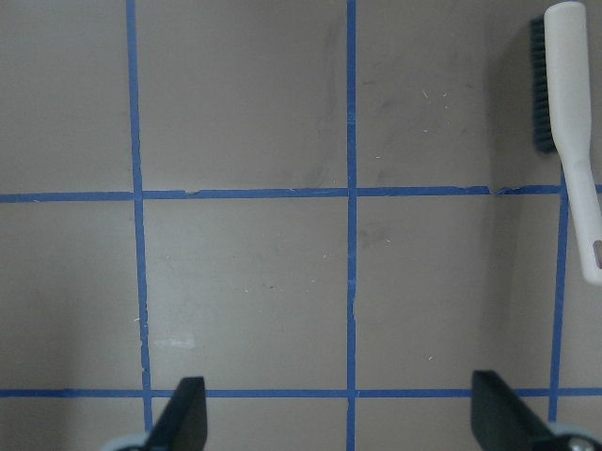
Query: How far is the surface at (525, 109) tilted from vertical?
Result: About 90 deg
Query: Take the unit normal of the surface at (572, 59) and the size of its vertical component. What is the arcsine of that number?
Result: About 85 deg
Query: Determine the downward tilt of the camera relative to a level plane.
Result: About 84 deg
